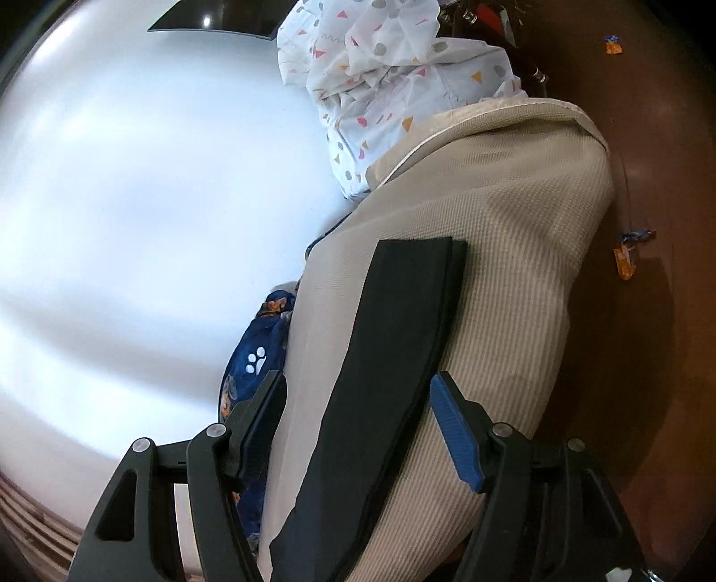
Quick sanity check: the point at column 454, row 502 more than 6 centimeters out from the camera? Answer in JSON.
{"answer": true}
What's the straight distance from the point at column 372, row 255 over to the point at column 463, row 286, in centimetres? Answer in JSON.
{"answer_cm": 15.9}
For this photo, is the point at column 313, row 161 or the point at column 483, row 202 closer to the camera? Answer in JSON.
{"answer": "point at column 483, row 202"}
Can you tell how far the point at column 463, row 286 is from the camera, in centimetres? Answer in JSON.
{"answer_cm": 16.8}
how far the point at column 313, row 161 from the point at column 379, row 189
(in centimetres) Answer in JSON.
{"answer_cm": 44.9}
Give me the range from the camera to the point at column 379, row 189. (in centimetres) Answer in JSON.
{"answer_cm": 43.9}
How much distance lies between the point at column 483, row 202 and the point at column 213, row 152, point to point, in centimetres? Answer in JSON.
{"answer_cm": 81.3}
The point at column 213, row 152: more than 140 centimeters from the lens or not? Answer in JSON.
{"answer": false}
